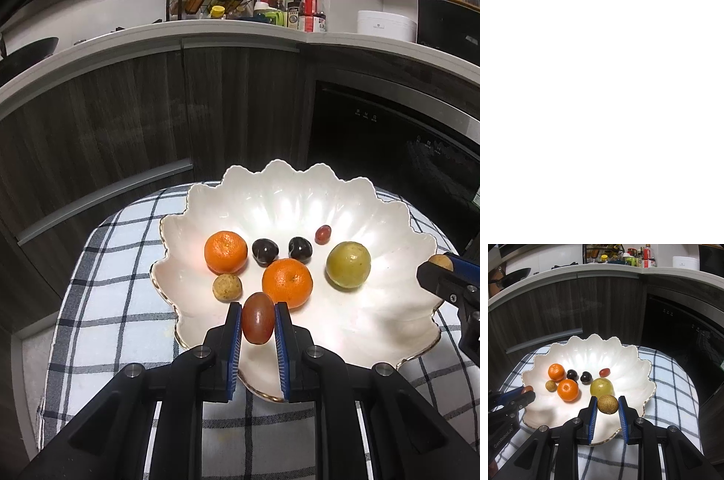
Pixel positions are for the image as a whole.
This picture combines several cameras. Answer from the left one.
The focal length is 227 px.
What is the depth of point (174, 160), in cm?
55.5
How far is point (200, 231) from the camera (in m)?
0.24
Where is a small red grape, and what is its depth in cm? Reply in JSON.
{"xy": [322, 234], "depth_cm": 27.0}
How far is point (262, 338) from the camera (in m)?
0.11
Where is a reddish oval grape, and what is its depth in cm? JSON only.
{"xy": [257, 322], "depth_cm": 11.1}
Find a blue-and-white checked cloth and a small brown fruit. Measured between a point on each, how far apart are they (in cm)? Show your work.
Blue-and-white checked cloth: at (112, 295), depth ≈ 21.6 cm
Small brown fruit: at (227, 286), depth ≈ 20.5 cm
Gap in the image plane ≈ 13.7 cm
Depth gap = 21.6 - 20.5 = 1.1 cm
Straight-line distance = √(gap in the image plane² + depth gap²) = √(13.7² + 1.1²) = 13.7 cm
